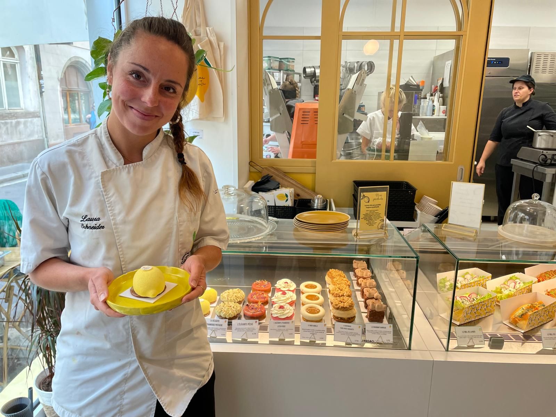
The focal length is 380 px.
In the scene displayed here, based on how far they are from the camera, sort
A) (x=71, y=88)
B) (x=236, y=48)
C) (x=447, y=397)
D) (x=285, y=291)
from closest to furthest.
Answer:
(x=447, y=397)
(x=285, y=291)
(x=71, y=88)
(x=236, y=48)

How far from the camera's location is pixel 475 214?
1712 mm

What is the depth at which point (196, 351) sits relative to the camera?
3.86ft

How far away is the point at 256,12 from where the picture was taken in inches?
142

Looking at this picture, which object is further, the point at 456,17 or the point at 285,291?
the point at 456,17

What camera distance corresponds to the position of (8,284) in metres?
1.71

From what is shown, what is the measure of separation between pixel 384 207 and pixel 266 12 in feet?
9.01

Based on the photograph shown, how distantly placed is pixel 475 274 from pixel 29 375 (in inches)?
94.9

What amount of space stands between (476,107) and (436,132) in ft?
1.31

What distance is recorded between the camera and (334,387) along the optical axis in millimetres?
1532

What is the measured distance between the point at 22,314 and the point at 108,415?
958mm

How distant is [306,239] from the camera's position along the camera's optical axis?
172cm

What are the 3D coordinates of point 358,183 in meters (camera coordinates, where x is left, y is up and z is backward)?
(-0.78, 0.24, -3.67)

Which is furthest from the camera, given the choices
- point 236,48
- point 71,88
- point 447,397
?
point 236,48

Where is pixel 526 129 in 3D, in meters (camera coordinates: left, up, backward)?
(-2.63, 0.83, -4.02)

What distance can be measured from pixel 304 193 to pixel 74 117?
6.77 feet

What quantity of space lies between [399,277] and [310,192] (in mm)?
2049

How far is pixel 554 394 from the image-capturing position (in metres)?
1.50

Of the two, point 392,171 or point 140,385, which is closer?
point 140,385

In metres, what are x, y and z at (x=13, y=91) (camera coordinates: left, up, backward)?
(1.34, 0.59, -1.93)

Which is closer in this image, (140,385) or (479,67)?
(140,385)

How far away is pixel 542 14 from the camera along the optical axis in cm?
478

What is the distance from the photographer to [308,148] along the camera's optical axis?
3.90m
